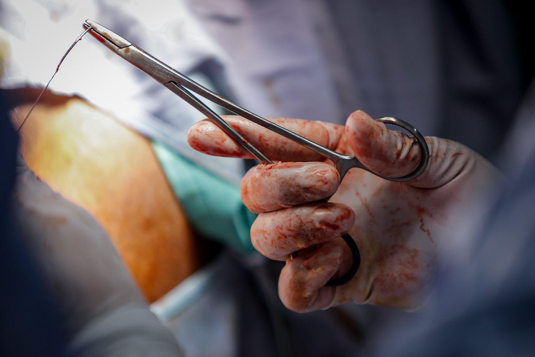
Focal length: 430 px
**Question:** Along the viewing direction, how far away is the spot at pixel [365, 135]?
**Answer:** 19.8 cm

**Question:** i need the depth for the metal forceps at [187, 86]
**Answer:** 20.1 cm

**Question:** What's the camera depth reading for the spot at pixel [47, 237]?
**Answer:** 21.4 cm

